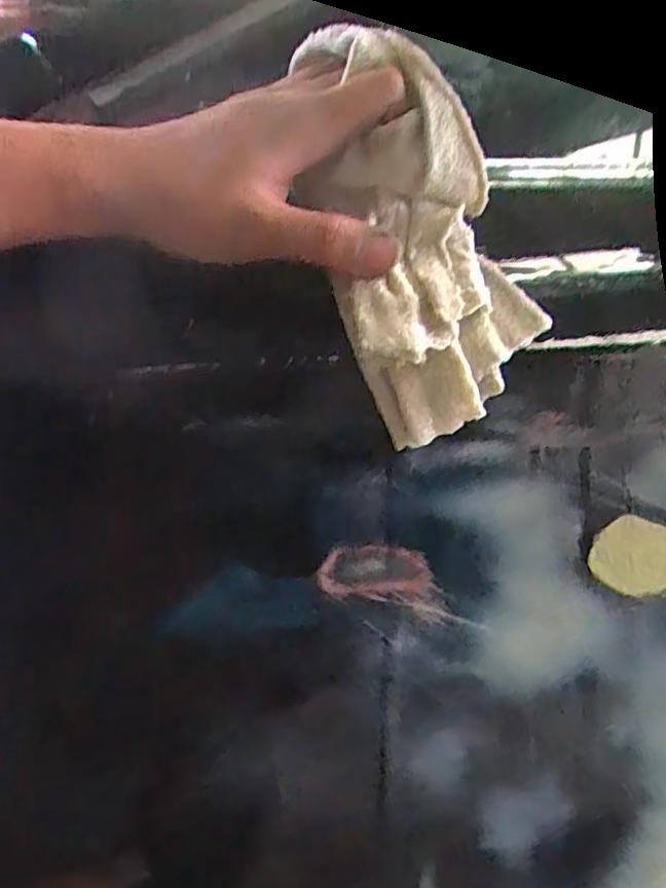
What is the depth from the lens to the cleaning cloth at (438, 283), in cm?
30.1
